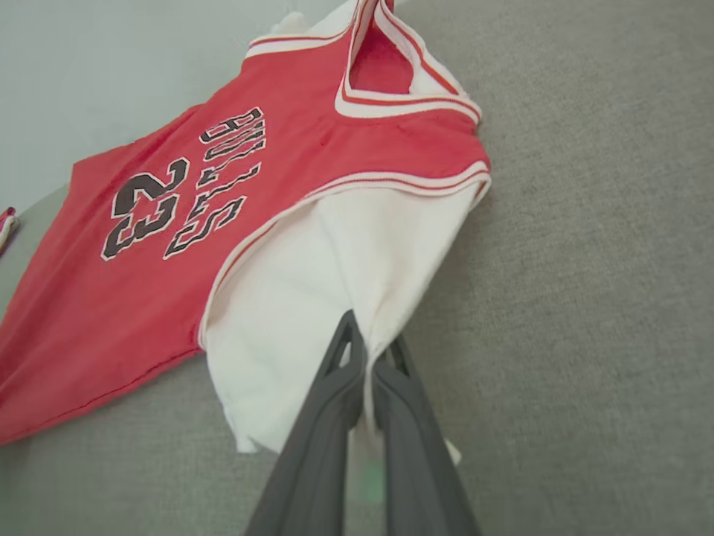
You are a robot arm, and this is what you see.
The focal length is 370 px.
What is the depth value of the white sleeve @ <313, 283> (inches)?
5.6

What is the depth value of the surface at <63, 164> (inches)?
28.2

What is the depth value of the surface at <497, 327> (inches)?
5.8

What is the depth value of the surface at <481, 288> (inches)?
6.1

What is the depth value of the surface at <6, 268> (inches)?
15.8

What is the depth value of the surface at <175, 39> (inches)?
21.0

